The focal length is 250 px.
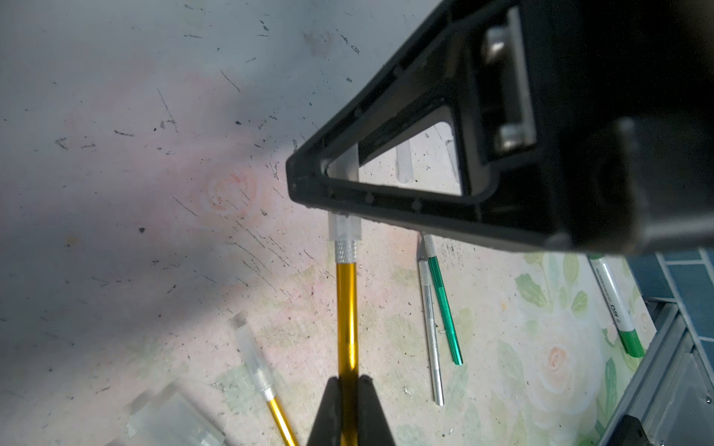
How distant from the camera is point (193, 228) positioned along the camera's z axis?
16.2 centimetres

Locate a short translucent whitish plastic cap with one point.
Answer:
(344, 228)

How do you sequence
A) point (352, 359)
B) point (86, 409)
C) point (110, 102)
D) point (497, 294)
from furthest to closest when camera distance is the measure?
point (497, 294), point (110, 102), point (86, 409), point (352, 359)

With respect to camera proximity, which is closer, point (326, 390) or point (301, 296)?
point (326, 390)

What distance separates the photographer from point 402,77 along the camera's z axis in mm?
69

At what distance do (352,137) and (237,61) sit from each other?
0.528ft

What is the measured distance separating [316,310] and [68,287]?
0.140m

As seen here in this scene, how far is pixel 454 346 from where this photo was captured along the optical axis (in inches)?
8.65

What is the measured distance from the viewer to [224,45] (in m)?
0.183

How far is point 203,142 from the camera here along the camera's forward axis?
170mm

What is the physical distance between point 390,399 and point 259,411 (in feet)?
0.321

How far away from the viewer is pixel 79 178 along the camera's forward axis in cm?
14.4

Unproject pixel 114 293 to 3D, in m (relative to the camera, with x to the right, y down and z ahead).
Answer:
(-0.135, 0.030, 0.143)

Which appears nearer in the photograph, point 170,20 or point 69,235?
point 69,235

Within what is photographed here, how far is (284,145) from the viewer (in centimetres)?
19.0

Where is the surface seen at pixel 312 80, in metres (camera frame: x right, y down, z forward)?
(-0.030, -0.120, 0.206)

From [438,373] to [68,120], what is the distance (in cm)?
30.0

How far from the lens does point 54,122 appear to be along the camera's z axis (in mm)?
143
